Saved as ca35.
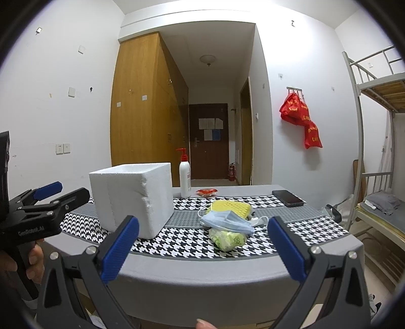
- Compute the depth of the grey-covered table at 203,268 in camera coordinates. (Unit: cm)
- Approx. 24 cm
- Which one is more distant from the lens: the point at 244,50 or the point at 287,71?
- The point at 244,50
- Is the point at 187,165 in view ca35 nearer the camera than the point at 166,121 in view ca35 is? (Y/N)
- Y
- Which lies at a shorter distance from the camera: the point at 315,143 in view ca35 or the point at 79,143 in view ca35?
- The point at 79,143 in view ca35
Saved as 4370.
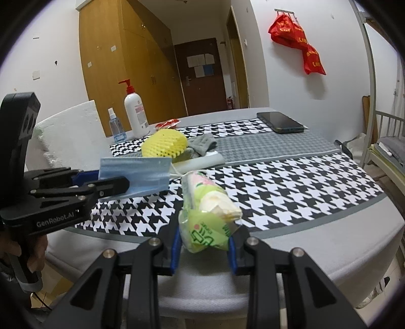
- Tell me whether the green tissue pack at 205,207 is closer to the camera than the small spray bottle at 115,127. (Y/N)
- Y
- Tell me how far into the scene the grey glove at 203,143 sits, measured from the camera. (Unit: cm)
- Approx. 28 cm
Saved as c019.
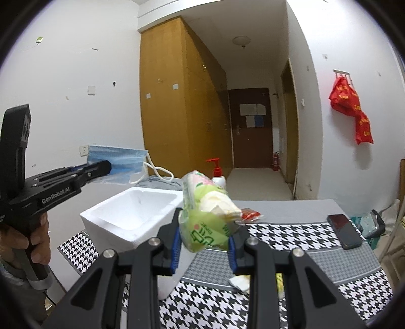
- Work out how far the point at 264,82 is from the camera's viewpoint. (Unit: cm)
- Approx. 317 cm
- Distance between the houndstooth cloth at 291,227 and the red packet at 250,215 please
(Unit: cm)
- Approx. 14 cm
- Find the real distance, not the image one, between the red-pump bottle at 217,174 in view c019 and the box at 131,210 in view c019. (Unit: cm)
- Approx. 26 cm
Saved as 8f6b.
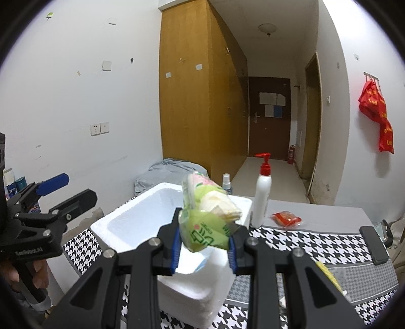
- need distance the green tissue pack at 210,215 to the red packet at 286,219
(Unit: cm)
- Approx. 38 cm
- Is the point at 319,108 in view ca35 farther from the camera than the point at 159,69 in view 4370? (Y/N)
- N
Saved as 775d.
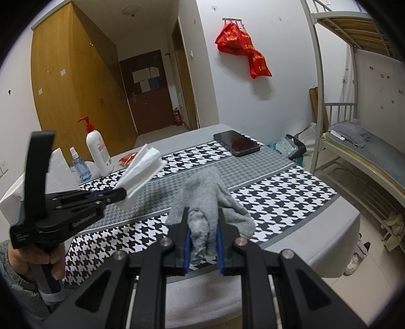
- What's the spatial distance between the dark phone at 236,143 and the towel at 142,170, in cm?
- Approx. 27 cm
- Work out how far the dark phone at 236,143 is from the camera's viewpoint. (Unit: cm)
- Approx. 42 cm
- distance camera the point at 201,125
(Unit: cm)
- Approx. 205 cm
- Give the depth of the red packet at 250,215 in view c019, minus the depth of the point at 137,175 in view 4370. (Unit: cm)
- 28 cm
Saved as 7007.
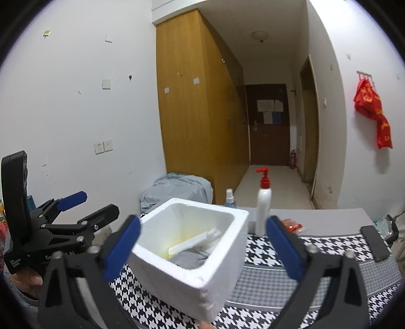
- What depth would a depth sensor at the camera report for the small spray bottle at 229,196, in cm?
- Approx. 45 cm
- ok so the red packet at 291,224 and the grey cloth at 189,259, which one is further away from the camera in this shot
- The red packet
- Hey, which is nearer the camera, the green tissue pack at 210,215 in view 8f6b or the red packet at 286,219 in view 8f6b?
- The green tissue pack
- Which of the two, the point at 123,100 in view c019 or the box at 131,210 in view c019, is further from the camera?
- The point at 123,100 in view c019
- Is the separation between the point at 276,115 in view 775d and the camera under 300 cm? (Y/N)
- Y
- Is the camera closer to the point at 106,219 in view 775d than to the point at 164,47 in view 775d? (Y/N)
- Y
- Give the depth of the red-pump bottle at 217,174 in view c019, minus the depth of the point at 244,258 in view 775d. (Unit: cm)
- 39 cm
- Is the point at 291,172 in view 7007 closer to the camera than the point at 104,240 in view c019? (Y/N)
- N
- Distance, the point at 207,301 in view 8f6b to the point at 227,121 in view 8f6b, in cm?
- Approx. 203 cm
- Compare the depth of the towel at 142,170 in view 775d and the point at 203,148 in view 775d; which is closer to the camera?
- The towel at 142,170 in view 775d
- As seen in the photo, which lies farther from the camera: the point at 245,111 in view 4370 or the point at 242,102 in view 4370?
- The point at 242,102 in view 4370
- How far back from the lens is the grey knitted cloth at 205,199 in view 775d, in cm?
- Approx. 11 cm
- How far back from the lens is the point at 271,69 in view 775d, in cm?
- Approx. 123 cm
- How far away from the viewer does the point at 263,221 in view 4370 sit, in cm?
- Approx. 13 cm
